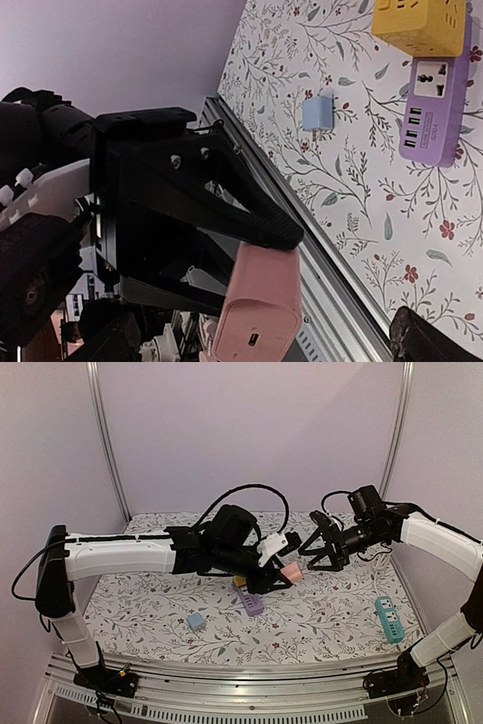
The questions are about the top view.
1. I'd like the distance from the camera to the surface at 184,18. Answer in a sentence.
The surface at 184,18 appears at a camera distance of 66.7 centimeters.
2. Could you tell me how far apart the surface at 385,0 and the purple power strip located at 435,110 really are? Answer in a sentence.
The estimated distance from the purple power strip located at 435,110 to the surface at 385,0 is 10.5 centimeters.
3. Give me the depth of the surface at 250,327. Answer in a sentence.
From the lens, the surface at 250,327 is about 10.4 centimeters away.
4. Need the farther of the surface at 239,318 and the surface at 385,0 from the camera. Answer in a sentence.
From the camera's viewpoint, the farther of the surface at 239,318 and the surface at 385,0 is the surface at 385,0.
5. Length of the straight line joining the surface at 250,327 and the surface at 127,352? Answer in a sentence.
In the real scene, the surface at 250,327 and the surface at 127,352 are separated by 4.4 centimeters, point to point.
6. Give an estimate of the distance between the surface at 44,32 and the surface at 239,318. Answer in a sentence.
In the real scene, the surface at 44,32 and the surface at 239,318 are separated by 76.6 centimeters, point to point.
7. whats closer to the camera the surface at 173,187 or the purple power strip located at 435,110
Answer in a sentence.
Of the two, the surface at 173,187 and the purple power strip located at 435,110, the one nearest the camera is the surface at 173,187.
